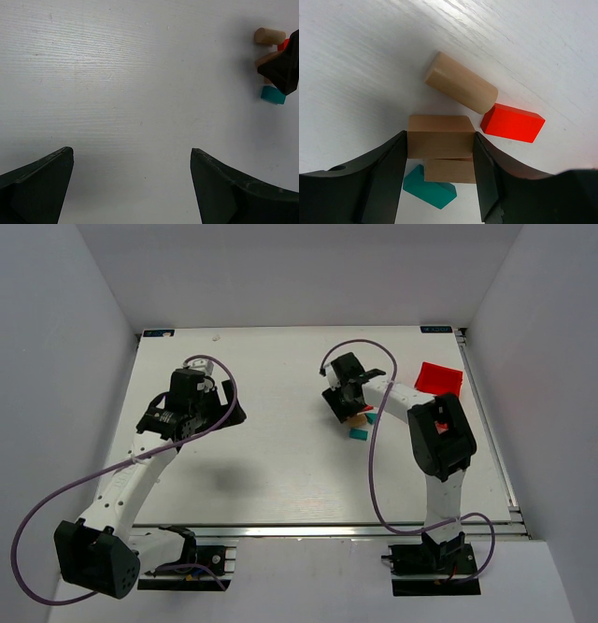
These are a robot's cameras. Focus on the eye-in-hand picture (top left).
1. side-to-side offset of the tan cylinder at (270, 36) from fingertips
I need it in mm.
Right by 233 mm
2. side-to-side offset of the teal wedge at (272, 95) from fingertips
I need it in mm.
Right by 260 mm
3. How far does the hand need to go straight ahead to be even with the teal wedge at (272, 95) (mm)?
About 224 mm
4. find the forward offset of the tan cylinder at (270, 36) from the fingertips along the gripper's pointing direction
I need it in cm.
About 27.7 cm
